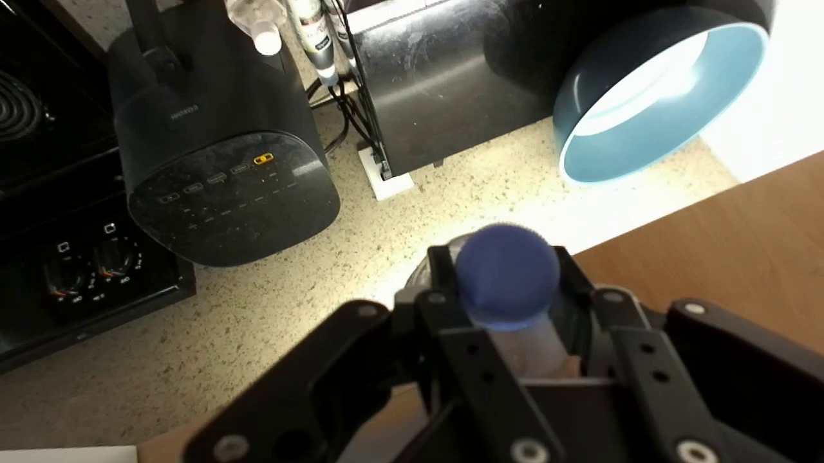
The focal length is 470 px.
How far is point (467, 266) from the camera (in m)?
0.144
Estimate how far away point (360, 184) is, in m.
0.853
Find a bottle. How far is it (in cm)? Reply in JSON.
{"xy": [310, 27], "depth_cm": 75.1}
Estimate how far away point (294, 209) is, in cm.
71.0
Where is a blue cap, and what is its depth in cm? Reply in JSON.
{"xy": [507, 267], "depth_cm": 14.2}
